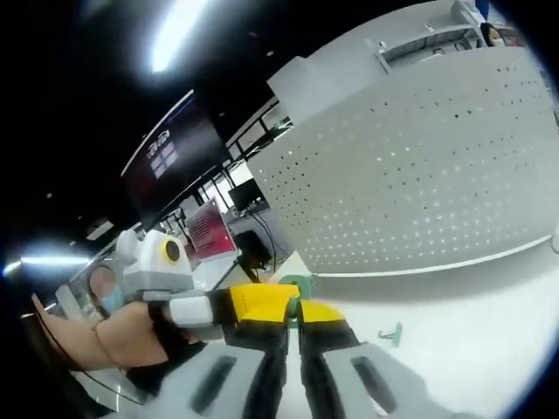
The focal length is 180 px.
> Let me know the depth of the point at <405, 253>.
Somewhere near 31.8cm.
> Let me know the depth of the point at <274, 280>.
Somewhere near 61.7cm.
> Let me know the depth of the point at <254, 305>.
Somewhere near 11.2cm.
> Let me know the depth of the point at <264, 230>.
Somewhere near 255.0cm.
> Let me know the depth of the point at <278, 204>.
Somewhere near 45.8cm.
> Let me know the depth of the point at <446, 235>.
Somewhere near 24.7cm.
